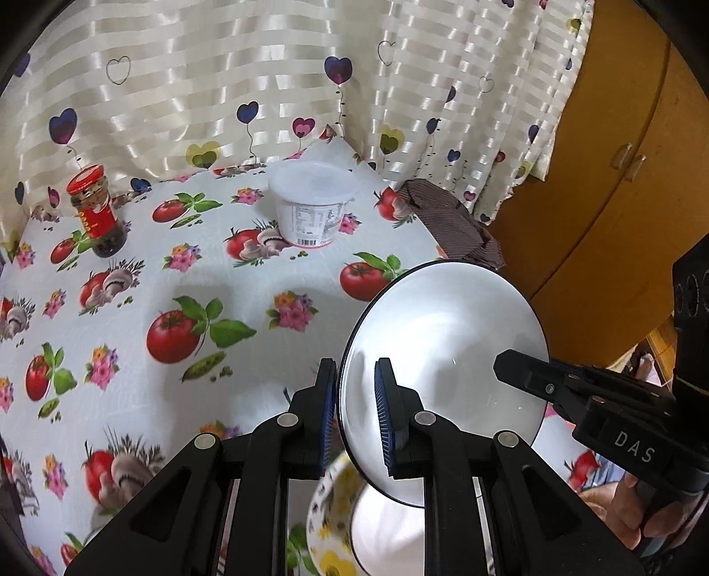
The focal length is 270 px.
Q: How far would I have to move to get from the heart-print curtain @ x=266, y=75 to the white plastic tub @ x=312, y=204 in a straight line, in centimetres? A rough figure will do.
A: Approximately 30 cm
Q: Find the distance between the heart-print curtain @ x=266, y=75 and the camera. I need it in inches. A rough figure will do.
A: Approximately 13 in
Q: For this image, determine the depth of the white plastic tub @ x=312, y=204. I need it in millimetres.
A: Approximately 298 mm
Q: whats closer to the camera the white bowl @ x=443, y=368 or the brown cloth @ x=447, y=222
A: The white bowl
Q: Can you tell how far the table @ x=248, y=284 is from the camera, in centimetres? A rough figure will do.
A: Approximately 32 cm
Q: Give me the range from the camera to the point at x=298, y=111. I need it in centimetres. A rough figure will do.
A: Approximately 44 cm
